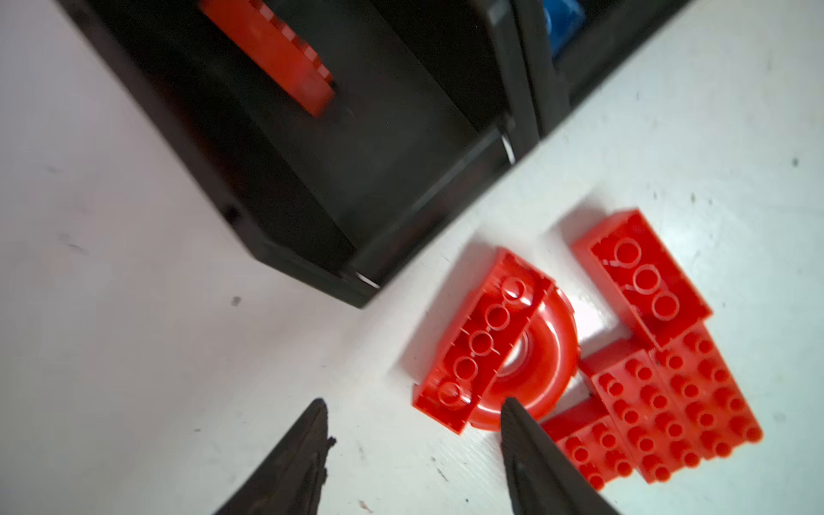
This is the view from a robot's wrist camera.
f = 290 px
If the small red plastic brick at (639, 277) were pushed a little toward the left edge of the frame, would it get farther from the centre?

no

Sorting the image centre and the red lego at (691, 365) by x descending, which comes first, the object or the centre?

the object

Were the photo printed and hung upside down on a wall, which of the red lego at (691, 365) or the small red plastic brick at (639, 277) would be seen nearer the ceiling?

the red lego

